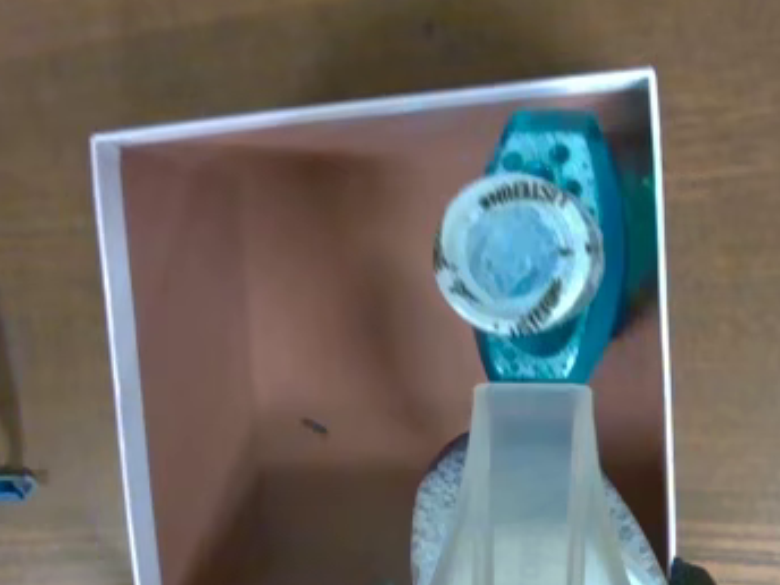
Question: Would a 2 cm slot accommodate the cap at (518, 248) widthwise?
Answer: no

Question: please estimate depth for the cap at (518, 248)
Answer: 14.1 cm

